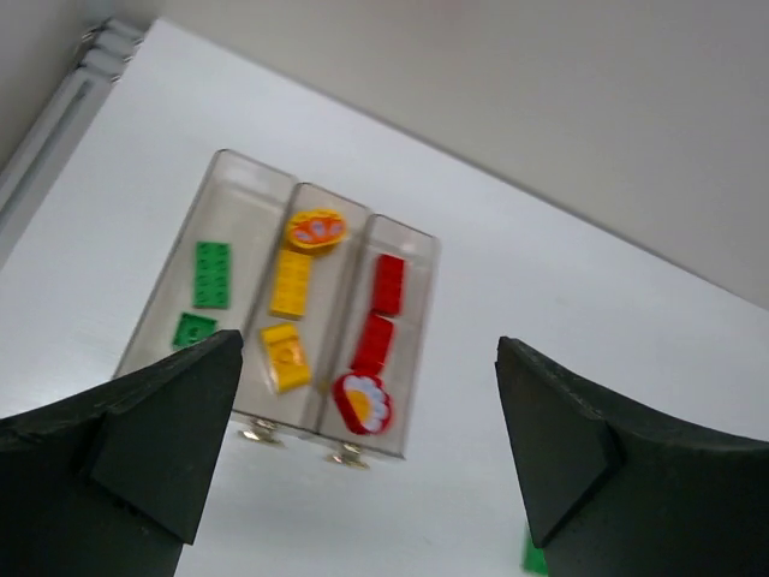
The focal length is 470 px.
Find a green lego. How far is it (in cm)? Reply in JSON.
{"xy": [212, 255], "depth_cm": 44.0}
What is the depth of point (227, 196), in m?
0.473
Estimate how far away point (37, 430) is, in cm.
7.0
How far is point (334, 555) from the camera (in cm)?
41.0
